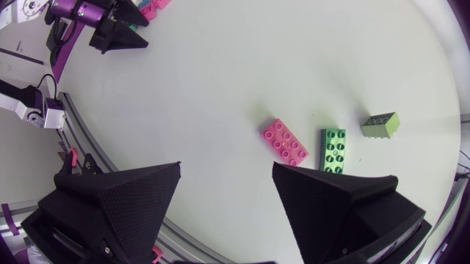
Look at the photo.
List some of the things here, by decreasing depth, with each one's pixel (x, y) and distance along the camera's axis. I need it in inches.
1. pink toy brick: [277, 135], 7.9 in
2. green toy brick: [333, 141], 7.3 in

